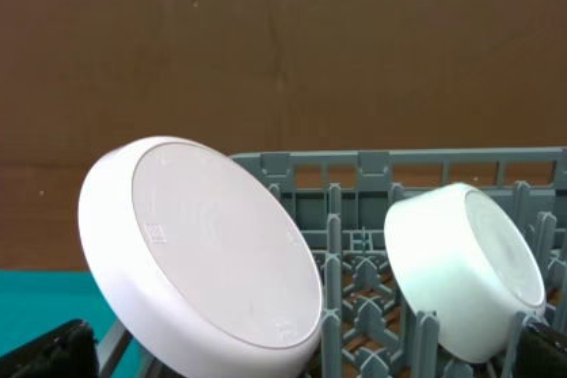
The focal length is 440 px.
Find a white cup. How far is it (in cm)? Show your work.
Location: (465, 271)
Edges: (416, 196), (508, 334)
Span in the image = √((508 - 416)² + (334 - 196)²) = 166 px
True span ≈ 9.6 cm
Depth = focal length × true span / span in the image = 440 × 9.6 / 166 = 25.4 cm
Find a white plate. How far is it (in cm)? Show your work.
Location: (197, 254)
Edges: (98, 161), (302, 365)
Span in the image = √((302 - 98)² + (365 - 161)²) = 288 px
True span ≈ 16.2 cm
Depth = focal length × true span / span in the image = 440 × 16.2 / 288 = 24.8 cm
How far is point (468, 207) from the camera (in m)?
0.27
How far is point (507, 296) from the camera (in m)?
0.24
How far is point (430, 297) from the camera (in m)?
0.25
